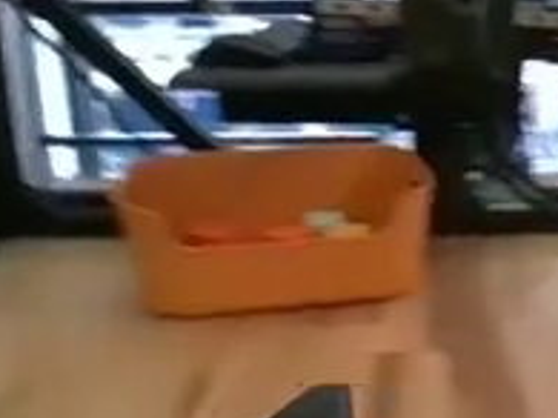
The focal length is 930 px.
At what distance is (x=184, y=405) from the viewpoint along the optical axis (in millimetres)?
511

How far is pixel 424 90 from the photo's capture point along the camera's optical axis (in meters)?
0.716

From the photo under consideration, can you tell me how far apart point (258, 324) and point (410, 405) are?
0.477 feet

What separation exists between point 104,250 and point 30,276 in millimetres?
67

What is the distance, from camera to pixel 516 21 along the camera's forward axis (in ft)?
1.901

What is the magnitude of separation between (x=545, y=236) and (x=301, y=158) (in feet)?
0.675

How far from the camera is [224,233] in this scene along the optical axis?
0.720m

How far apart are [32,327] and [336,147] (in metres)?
0.247

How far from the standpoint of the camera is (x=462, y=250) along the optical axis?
717mm

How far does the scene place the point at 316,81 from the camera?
120.0 cm

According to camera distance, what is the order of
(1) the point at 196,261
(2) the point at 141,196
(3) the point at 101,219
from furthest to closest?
(3) the point at 101,219 > (2) the point at 141,196 > (1) the point at 196,261

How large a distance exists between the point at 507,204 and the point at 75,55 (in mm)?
362

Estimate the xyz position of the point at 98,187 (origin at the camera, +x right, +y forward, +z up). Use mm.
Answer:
(-150, 855, 17)

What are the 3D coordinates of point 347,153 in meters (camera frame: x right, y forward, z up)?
(0.055, 0.714, 0.042)

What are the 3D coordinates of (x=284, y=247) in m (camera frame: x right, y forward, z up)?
(0.006, 0.600, -0.025)

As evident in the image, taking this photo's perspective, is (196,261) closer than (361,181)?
Yes

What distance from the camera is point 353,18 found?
58.4cm

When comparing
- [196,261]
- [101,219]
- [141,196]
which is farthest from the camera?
[101,219]

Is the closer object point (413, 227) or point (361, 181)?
point (413, 227)

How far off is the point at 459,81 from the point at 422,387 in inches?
11.25

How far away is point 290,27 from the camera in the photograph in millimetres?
1278

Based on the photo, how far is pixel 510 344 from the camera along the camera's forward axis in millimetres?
546
